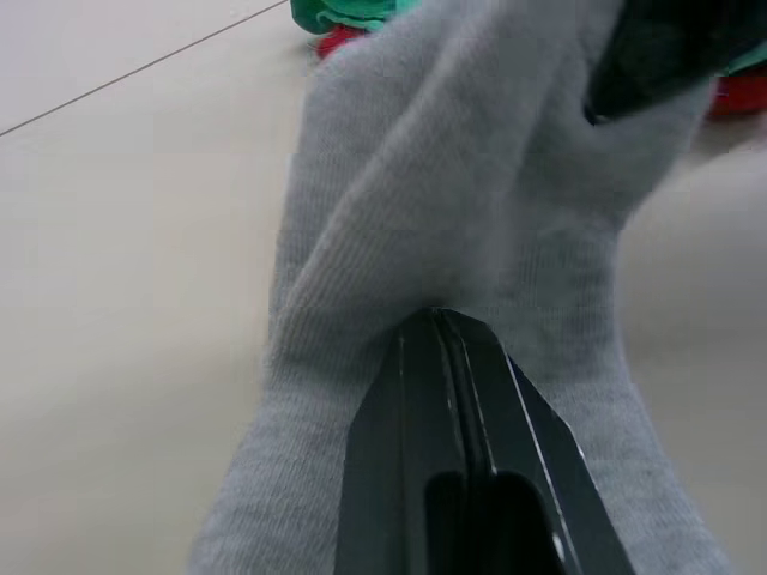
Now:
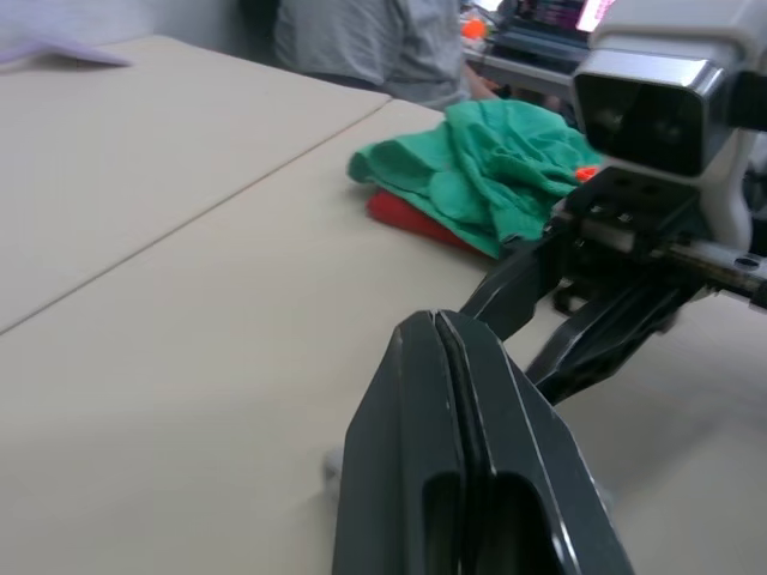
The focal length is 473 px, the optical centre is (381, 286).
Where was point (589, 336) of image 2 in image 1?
moved
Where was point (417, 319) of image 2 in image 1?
on the gripper
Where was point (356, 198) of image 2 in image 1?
[310, 53]
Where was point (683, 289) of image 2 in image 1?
out of view
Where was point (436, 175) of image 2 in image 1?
out of view
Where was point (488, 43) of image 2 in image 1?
out of view
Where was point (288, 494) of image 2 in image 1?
[98, 416]
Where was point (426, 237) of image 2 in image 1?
hidden
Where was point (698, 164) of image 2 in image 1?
out of view
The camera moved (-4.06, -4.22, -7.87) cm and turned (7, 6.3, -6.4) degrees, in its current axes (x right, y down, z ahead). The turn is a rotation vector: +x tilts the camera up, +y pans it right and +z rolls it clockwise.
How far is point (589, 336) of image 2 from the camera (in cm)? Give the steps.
Same point in image 1: it moved, so can't triangulate
Depth by eye ~ 14.5 cm
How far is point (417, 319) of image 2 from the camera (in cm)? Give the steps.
Same point in image 1: it moves with the camera, so can't triangulate
Depth by eye ~ 8.7 cm
